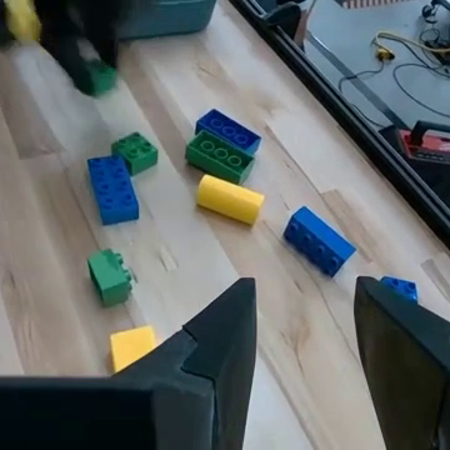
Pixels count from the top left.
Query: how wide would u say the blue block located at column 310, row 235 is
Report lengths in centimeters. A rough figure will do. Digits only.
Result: 4
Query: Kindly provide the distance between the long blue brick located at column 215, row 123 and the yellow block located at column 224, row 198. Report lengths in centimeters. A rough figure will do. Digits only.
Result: 11
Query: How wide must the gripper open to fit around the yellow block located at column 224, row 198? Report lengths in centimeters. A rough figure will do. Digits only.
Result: 3
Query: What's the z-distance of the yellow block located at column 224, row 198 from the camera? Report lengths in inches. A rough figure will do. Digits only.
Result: 15
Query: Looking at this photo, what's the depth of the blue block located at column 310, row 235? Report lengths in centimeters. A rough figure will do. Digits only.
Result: 37
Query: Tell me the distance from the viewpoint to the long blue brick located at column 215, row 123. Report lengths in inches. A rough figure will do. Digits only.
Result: 17
